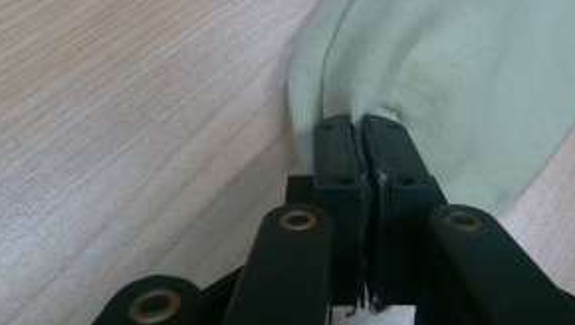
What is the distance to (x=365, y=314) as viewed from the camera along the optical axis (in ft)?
0.343

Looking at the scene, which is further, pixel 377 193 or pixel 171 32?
pixel 171 32

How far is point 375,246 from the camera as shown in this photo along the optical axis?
77mm

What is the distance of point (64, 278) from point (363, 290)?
6.6 cm

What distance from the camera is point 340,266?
0.253ft

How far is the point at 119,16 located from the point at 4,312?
77 millimetres

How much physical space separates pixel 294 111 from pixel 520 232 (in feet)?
0.228

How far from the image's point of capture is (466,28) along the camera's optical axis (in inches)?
4.56

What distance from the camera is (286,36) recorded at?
125 millimetres

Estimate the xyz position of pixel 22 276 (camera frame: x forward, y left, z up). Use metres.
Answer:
(0.099, 0.058, -0.025)

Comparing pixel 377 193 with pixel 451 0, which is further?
pixel 451 0

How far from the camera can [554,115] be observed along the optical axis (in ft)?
0.400

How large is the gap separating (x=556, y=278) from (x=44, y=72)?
14.6cm

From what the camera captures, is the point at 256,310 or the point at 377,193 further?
the point at 377,193

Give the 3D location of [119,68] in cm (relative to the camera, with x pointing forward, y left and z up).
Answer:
(11.6, 4.4, 2.5)

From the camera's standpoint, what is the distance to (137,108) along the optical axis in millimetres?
113

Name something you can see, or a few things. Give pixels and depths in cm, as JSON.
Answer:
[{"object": "sock", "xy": [500, 28], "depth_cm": 12.2}]

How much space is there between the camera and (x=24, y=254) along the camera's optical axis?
0.100 m
